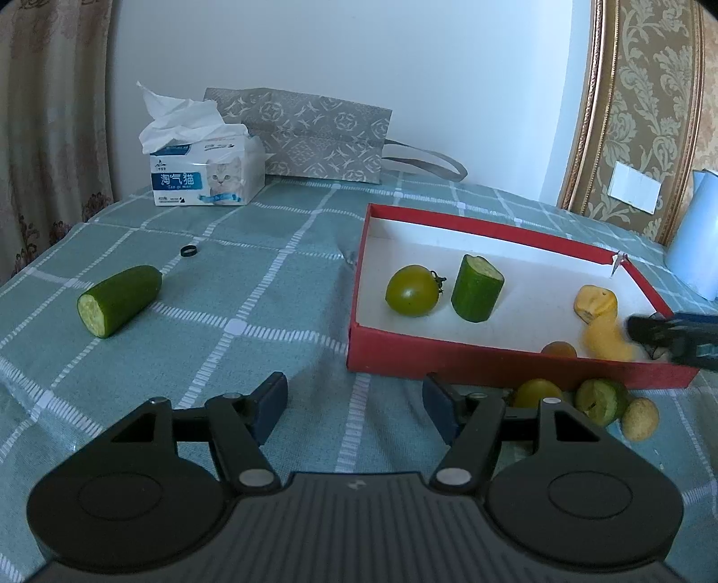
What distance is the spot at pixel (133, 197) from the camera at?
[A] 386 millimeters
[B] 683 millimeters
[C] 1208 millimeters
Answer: [A] 386 millimeters
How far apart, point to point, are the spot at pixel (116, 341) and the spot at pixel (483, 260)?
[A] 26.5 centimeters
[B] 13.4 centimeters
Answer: [A] 26.5 centimeters
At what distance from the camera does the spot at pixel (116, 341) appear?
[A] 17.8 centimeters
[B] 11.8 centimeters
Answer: [A] 17.8 centimeters
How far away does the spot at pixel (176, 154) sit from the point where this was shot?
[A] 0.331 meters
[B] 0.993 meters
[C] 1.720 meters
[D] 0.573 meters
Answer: [A] 0.331 meters
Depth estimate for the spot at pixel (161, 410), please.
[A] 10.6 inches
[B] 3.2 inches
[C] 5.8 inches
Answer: [B] 3.2 inches
